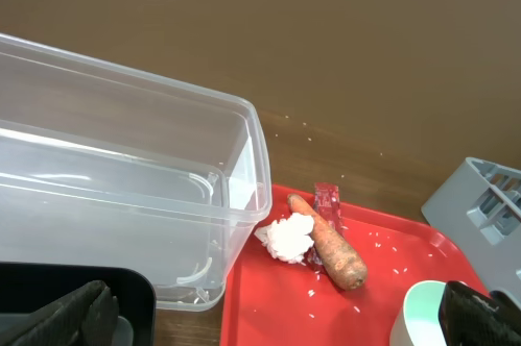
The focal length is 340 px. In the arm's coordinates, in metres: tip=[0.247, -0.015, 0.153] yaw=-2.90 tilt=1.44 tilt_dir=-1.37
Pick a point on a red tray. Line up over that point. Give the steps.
Red tray: at (362, 324)
Going straight down, the gripper lands: below the image
Offset right in the image ≈ 0.138 m
Offset up in the image ≈ 0.118 m
Image right, in the arm's axes = (cos(yaw), sin(yaw)) = (cos(-2.90), sin(-2.90)) = (-0.971, -0.239)
Image up, in the arm's axes = (-sin(yaw), cos(yaw)) = (0.239, -0.971)
Move = offset right × image right + offset up × image up = 0.138 × (-0.971, -0.239) + 0.118 × (0.239, -0.971) = (-0.106, -0.148) m
New position = tip + move = (0.247, -0.015) + (-0.106, -0.148) = (0.141, -0.163) m
Distance to move = √((-0.106)² + (-0.148)²) = 0.182 m
Lined up before moving (within 0.02 m)? 0.182 ≥ 0.02, so no
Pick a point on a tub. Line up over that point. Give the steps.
Tub: at (100, 178)
Going straight down, the gripper lands: below the image
Offset right in the image ≈ -0.133 m
Offset up in the image ≈ 0.222 m
Image right, in the arm's axes = (cos(yaw), sin(yaw)) = (cos(-2.90), sin(-2.90)) = (-0.971, -0.239)
Image up, in the arm's axes = (-sin(yaw), cos(yaw)) = (0.239, -0.971)
Move = offset right × image right + offset up × image up = -0.133 × (-0.971, -0.239) + 0.222 × (0.239, -0.971) = (0.182, -0.184) m
New position = tip + move = (0.247, -0.015) + (0.182, -0.184) = (0.429, -0.199) m
Distance to move = √(0.182² + (-0.184)²) = 0.259 m
Lined up before moving (within 0.02 m)? 0.259 ≥ 0.02, so no
